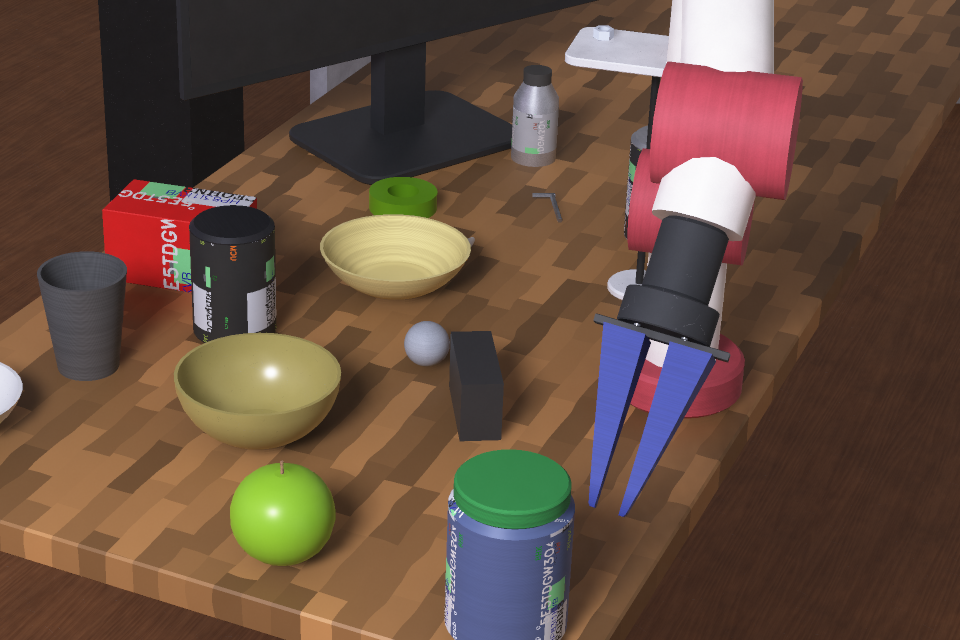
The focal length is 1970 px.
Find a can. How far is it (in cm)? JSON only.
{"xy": [232, 272], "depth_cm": 169.9}
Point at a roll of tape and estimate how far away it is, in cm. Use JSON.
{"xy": [403, 197], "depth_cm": 202.2}
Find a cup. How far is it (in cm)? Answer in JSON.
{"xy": [84, 312], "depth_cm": 164.3}
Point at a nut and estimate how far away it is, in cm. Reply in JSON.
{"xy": [603, 33], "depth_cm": 176.9}
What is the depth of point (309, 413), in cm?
156.1
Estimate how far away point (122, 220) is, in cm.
181.3
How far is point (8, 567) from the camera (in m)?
2.76
